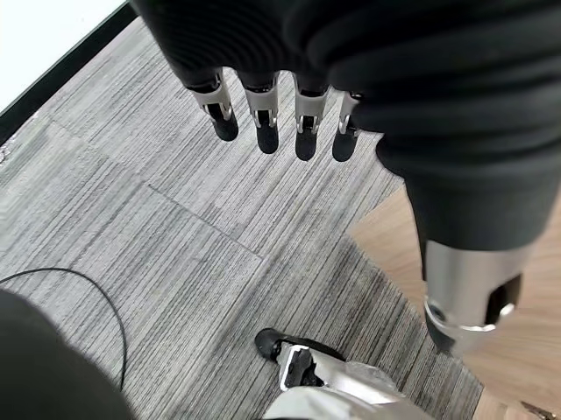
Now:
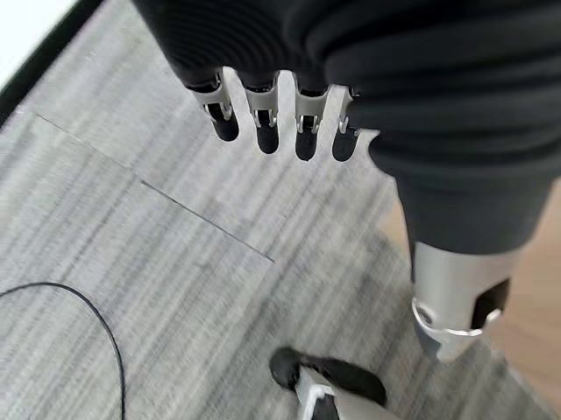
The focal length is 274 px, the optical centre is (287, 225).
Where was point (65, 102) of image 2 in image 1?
[81, 112]
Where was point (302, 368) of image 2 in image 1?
[284, 343]
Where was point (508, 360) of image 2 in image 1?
hidden
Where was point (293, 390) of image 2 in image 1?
[274, 361]
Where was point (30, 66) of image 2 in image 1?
[50, 78]
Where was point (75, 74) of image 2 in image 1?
[92, 89]
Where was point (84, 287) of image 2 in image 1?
[91, 274]
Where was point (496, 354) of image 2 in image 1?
hidden
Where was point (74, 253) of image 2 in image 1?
[82, 244]
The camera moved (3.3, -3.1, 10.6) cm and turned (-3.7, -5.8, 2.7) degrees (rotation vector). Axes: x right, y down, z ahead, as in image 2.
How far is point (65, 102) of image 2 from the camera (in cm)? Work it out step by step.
Same point in image 1: (81, 112)
Lens distortion: small
With the camera's turn undone = (81, 112) rotated by (3.7, 5.8, -2.7) degrees = (112, 108)
Disparity in x = 112 − 65 = 47 px
Pixels from centre = 112 − 287 = -175 px
Depth = (focal length × move right − pixels from centre × move ahead) / disparity = (274 × 3.3 − (-175) × 10.6) / 47 = (904.2 − (-1855)) / 47 = 2759.2 / 47 = 58.7 cm
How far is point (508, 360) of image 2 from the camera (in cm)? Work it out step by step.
Same point in image 1: hidden, so can't triangulate
Depth by eye ≈ 42.5 cm
